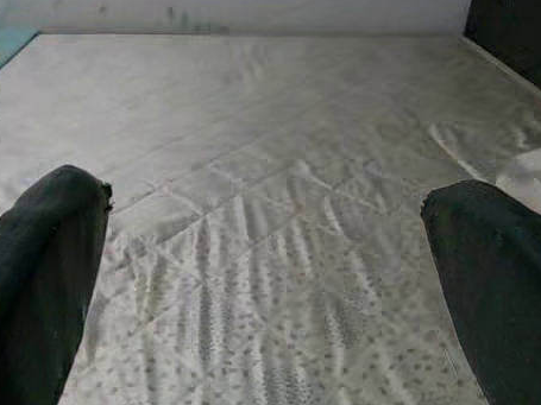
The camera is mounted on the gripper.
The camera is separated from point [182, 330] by 21.5 inches.
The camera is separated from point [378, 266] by 25.7 inches.
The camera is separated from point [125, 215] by 27.2 inches.
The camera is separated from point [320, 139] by 35.5 inches.
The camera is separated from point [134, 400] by 18.8 inches.
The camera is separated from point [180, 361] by 20.3 inches.
